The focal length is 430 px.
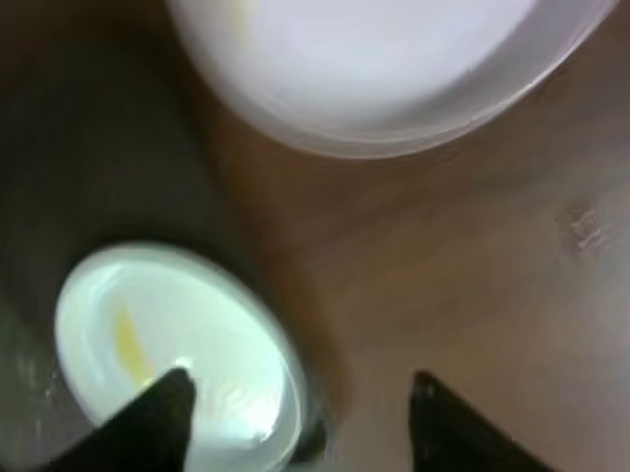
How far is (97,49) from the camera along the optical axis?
0.237 m

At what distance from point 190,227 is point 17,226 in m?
0.147

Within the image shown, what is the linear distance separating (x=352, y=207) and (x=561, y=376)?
0.145 m

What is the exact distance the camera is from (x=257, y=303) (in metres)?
0.268

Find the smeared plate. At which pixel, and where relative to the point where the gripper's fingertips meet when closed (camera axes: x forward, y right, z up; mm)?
[164,333], offset (203, -103, -35)

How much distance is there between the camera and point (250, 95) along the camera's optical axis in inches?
8.61

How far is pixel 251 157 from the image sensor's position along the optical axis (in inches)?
9.32

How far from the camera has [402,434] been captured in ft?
0.905

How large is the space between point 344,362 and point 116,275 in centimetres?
16.1

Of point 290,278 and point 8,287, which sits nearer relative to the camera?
point 290,278

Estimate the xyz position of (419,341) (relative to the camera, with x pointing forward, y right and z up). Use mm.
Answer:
(249, 60, -61)

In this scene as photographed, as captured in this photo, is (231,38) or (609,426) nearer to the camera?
(231,38)

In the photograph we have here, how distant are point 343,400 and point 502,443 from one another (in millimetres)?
228

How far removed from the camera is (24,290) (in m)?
0.325

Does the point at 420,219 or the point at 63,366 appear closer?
the point at 420,219

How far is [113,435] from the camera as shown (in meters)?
0.062

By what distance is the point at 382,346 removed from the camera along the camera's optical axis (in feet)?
0.842

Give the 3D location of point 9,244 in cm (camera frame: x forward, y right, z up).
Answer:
(31.1, -23.1, -0.6)
